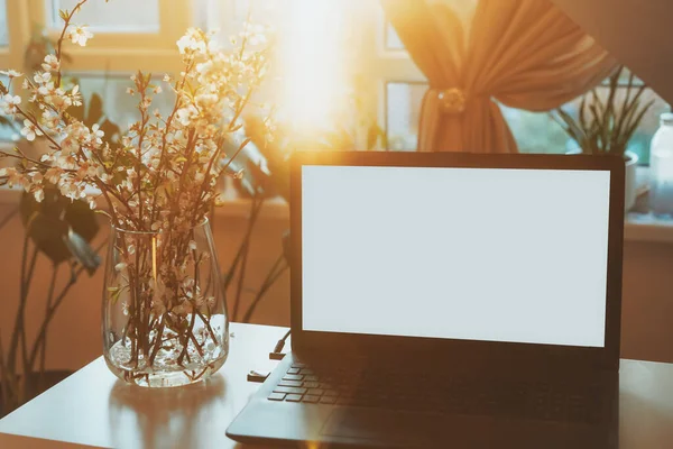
Any idea how wide the glass vase is (feet)?
0.5 ft
Check the length of the laptop keyboard. I need it in feet.
1.2 ft
The glass vase vs the indoor plant pot located at (627, 177), which is nearer the lens?
the glass vase
What's the camera depth reading for the laptop screen located at (457, 253) (feet)?
5.1 ft
Looking at this photo, what's the depth of the laptop keyboard (feet)?
4.9 ft
